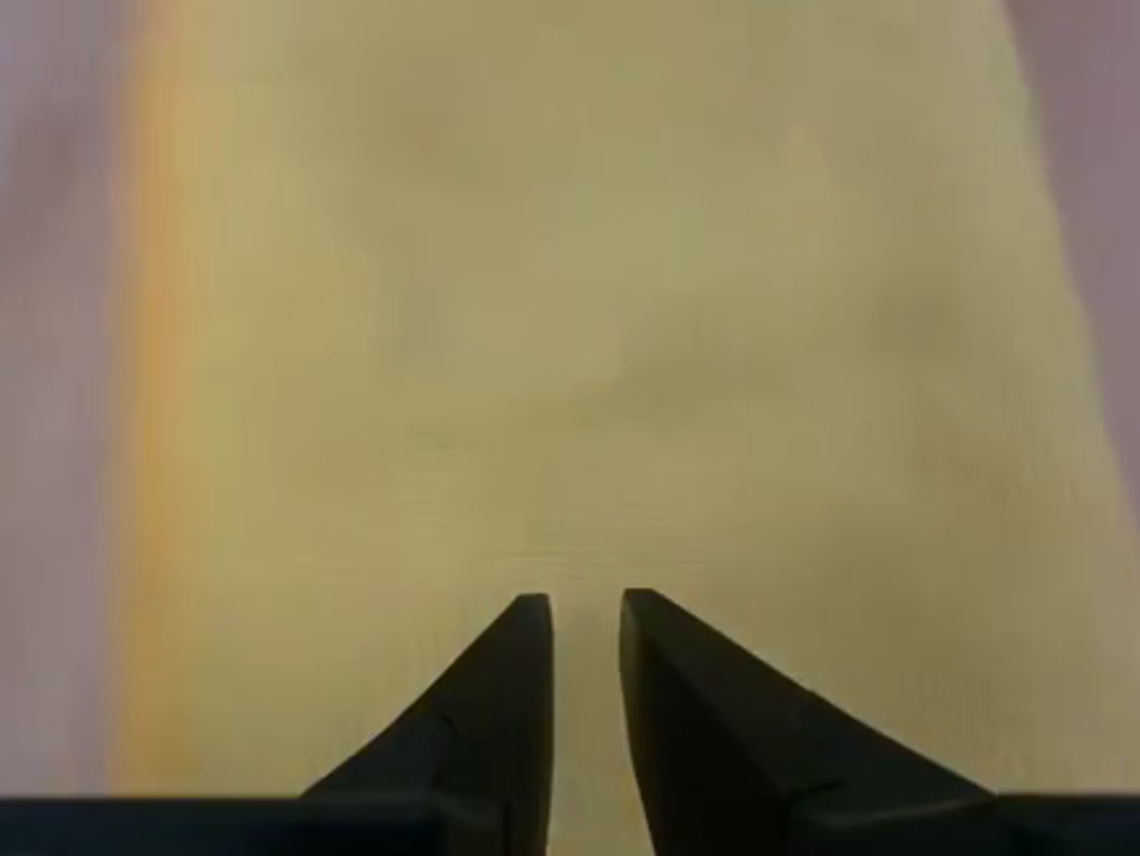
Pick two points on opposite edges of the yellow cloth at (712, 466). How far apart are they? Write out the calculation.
True size ≈ 15.8 cm
Edge pixels: (130, 466), (1112, 466)
Size in the image = 1112 − 130 = 982 px
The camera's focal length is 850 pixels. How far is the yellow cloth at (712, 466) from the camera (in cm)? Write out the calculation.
Depth = focal length × true size / size in the image = 850 × 15.8 / 982 = 13.7 cm
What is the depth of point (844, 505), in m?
0.133
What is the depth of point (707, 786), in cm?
7.3
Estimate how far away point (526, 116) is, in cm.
15.2
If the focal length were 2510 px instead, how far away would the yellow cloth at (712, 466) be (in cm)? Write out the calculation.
Depth = focal length × true size / size in the image = 2510 × 15.8 / 982 = 40.4 cm
